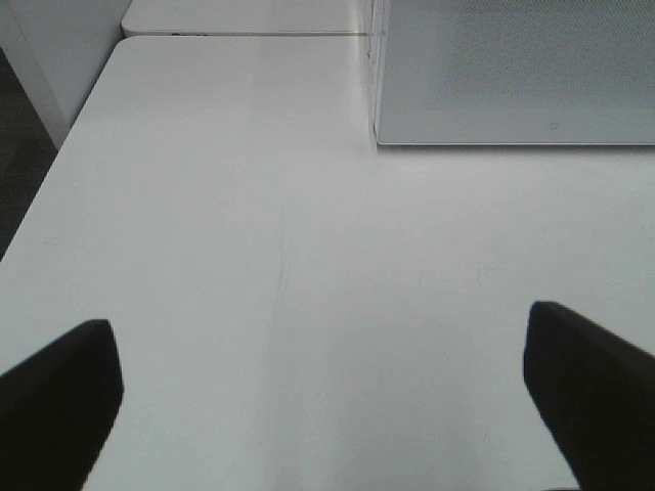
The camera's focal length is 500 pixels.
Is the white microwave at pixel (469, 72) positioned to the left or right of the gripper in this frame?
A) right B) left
A
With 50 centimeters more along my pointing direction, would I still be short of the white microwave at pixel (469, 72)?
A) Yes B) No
B
